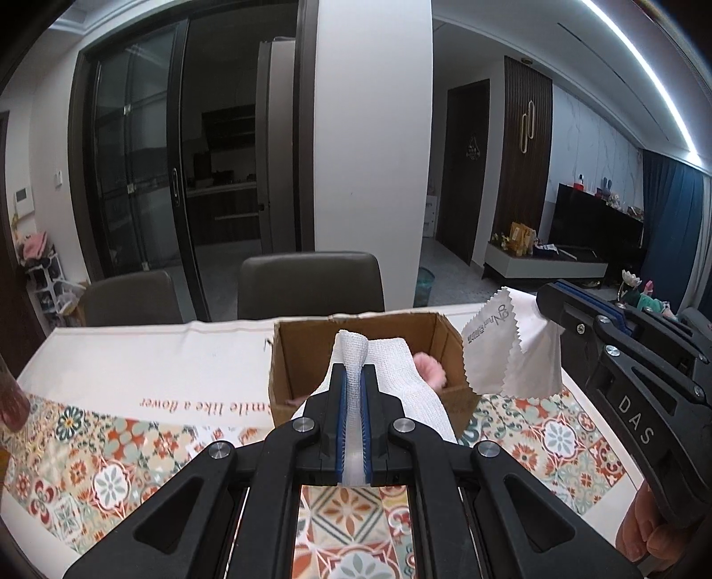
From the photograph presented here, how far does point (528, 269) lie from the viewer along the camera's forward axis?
211.5 centimetres

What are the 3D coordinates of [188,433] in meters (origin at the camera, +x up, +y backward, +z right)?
(-0.204, -0.336, -0.257)

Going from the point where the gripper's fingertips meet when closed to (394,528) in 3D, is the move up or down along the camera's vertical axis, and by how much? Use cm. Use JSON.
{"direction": "down", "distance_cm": 23.2}

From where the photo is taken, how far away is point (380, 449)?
73 millimetres

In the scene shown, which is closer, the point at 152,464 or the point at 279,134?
the point at 152,464

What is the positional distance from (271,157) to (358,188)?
1.724 feet

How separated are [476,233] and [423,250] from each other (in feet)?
2.371

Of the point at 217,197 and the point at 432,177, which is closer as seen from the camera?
the point at 217,197

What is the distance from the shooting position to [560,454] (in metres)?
0.293

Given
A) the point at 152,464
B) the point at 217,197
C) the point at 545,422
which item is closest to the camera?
the point at 152,464

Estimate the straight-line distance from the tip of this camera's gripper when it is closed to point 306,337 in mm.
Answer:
242

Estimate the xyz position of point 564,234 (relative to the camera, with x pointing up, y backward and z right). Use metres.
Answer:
(0.759, -2.281, 2.333)

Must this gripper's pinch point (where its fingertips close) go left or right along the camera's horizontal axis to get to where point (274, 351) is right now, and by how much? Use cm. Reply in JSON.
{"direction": "left", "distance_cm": 8.8}

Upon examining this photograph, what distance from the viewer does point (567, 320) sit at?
100mm

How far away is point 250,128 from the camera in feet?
8.607

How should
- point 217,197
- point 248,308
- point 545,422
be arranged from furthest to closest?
point 217,197
point 248,308
point 545,422

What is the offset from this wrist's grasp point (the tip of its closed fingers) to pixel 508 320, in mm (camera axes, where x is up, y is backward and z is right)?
(25, -9, 90)

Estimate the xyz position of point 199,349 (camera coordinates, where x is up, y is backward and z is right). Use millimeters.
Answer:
(-99, -508, -325)

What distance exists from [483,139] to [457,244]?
1297 millimetres

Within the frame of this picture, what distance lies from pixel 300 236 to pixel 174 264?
82.6 centimetres

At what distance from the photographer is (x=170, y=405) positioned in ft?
1.232

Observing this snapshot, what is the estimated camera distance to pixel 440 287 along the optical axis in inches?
92.09

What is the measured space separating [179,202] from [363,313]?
4.000ft

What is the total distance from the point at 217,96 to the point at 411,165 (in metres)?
2.802

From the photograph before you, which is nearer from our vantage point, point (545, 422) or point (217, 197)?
point (545, 422)

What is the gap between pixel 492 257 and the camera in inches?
90.31

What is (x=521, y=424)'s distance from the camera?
36.1 cm
